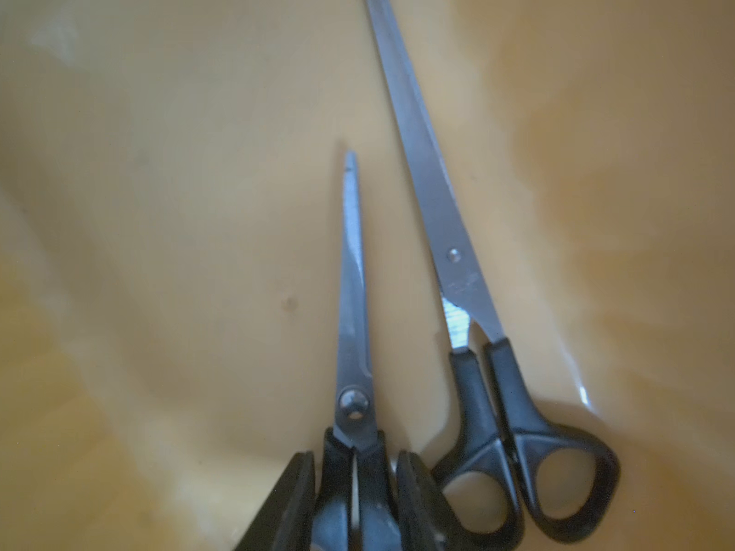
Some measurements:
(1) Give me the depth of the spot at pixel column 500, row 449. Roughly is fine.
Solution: Roughly 3 in from the viewpoint.
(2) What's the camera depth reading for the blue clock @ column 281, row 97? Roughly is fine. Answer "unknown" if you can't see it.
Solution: unknown
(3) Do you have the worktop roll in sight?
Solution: no
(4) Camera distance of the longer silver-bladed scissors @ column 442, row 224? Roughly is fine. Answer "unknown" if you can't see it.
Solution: Its depth is about 3 in.
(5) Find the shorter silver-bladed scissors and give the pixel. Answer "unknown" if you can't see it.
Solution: column 354, row 310
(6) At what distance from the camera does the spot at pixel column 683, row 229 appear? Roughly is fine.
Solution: Around 3 in.
